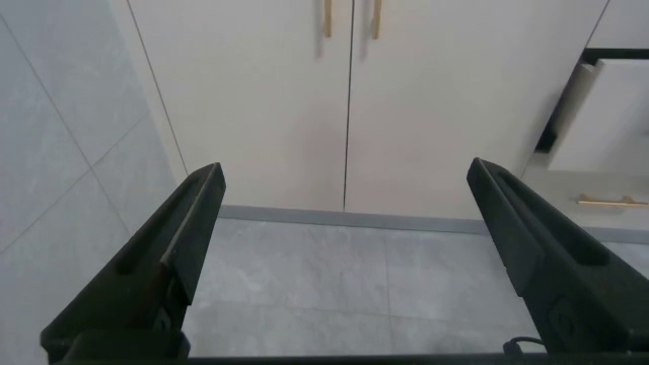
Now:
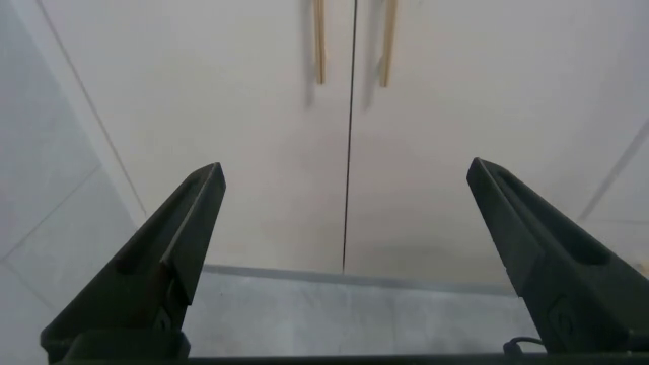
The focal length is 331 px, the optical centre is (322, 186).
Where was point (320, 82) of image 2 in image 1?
[328, 36]
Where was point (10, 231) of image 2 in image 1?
[94, 148]
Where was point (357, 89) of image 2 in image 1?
[355, 43]
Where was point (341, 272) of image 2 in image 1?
[342, 210]
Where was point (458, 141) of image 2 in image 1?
[433, 85]
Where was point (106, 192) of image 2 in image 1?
[153, 134]
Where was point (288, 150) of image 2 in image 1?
[301, 95]
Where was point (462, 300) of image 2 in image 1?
[444, 238]
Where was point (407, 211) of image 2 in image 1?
[395, 148]
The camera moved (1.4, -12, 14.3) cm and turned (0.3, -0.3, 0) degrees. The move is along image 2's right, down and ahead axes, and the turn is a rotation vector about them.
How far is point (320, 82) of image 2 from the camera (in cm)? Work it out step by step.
In image 1: (328, 36)
Lens distortion: small
Without the rotation = (328, 36) rotated by (-0.3, 0.3, 0) degrees = (330, 38)
Parallax in y = 38 - 82 = -44 px
Pixels from centre = 38 - 186 = -148 px
Depth = (focal length * move down - pixels from centre * move ahead) / parallax = (331 * (-12) - (-148) * 14.3) / (-44) = (-3972 - (-2116.4)) / (-44) = -1855.6 / (-44) = 42.2 cm
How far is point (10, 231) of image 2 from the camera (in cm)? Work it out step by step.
In image 1: (94, 148)
Lens distortion: small
Without the rotation = (94, 148) rotated by (-0.3, 0.3, 0) degrees = (97, 150)
Parallax in x = 97 - 10 = 87 px
Pixels from centre = 97 - 322 = -225 px
Depth = (focal length * move right - pixels from centre * move ahead) / parallax = (331 * 1.4 - (-225) * 14.3) / 87 = (463.4 - (-3217.5)) / 87 = 3680.9 / 87 = 42.3 cm
